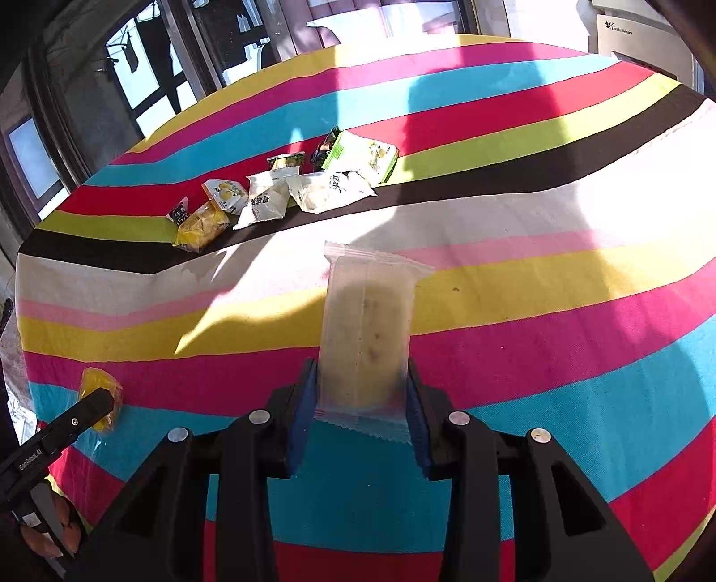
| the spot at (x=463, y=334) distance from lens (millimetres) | 134 |
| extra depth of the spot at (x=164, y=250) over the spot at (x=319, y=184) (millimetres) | 40 |
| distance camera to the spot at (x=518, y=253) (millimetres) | 160 |
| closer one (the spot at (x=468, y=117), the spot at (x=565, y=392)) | spot at (x=565, y=392) |
